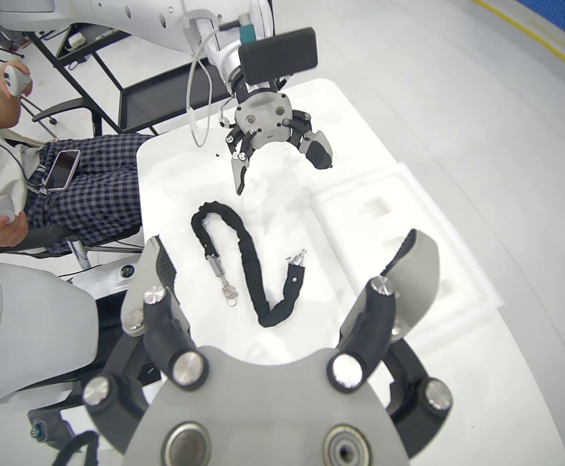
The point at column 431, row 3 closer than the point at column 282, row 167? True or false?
False.
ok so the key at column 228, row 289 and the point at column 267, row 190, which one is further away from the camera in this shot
The point at column 267, row 190.
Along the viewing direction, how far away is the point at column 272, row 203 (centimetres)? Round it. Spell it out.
Forty-seven centimetres.
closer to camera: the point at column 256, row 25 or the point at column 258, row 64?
The point at column 258, row 64.
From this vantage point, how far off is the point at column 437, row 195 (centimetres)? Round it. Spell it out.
One hundred seven centimetres.
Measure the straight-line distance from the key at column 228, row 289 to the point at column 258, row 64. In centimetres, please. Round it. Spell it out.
Thirty-six centimetres.
